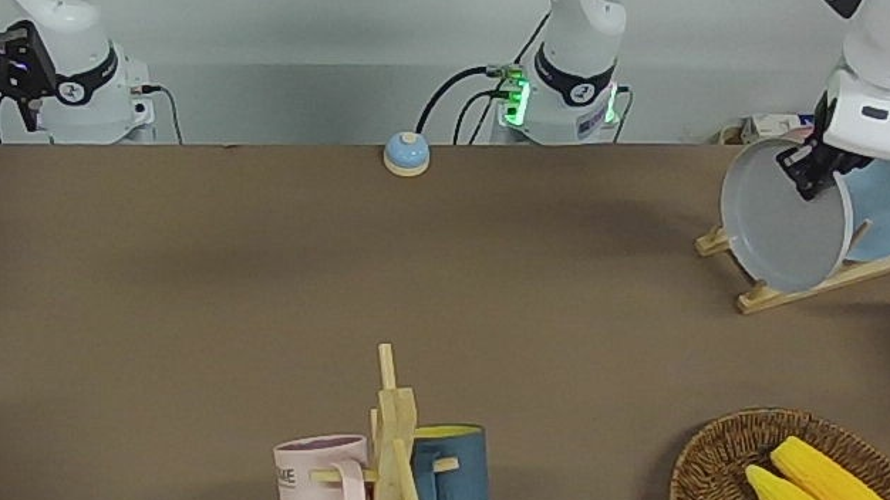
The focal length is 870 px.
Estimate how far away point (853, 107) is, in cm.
80.0
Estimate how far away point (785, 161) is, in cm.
92.1
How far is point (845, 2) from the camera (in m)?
0.773
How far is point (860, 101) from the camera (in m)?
0.798
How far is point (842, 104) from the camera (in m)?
0.804
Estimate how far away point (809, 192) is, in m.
0.982
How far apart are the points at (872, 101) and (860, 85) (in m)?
0.018
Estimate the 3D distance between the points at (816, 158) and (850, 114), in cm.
11.0
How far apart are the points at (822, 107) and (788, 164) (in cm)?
6.9
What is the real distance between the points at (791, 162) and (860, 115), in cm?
12.3
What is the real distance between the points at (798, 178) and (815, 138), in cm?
4.9
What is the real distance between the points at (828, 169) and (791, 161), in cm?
4.5
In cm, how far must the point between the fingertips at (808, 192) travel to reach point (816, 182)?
4.9
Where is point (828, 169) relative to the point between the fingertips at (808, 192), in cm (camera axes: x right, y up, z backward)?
-2.1, 1.4, 7.8
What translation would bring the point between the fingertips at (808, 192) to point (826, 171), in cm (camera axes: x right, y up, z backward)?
-2.2, 1.3, 7.8
